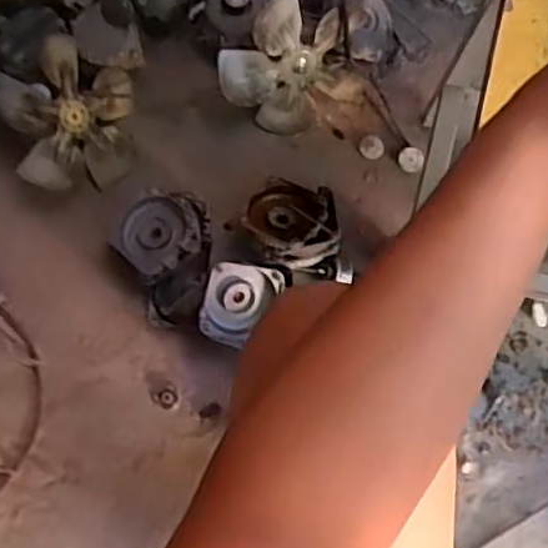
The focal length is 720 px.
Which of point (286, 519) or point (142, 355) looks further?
point (142, 355)

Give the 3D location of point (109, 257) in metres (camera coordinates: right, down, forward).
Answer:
(-0.197, -0.020, 0.868)

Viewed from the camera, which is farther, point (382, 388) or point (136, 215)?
point (136, 215)

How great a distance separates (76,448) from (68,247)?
239 mm

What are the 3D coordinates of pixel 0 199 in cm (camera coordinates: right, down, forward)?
(-33.9, -9.3, 90.2)

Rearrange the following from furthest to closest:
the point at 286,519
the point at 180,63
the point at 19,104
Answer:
the point at 180,63
the point at 19,104
the point at 286,519

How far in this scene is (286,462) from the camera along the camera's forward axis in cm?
27.5

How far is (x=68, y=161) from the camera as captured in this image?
0.838m

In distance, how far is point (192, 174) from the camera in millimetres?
909

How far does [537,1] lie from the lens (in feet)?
1.507

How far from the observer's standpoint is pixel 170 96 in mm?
915

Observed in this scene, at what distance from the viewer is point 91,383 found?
2.770 feet

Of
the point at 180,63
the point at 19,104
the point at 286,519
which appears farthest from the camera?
the point at 180,63

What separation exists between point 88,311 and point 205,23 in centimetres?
39.3

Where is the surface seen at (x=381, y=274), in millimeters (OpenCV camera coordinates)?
(44, 0, 295)

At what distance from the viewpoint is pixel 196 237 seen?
792 millimetres

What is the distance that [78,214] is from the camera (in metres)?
0.873

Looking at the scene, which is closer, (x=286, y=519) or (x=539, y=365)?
(x=286, y=519)

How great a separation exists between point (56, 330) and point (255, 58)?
39.2cm

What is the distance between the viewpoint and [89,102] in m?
0.861

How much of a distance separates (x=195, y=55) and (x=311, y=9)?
0.160 meters

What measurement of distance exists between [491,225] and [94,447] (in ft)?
2.133

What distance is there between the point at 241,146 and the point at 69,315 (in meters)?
0.296
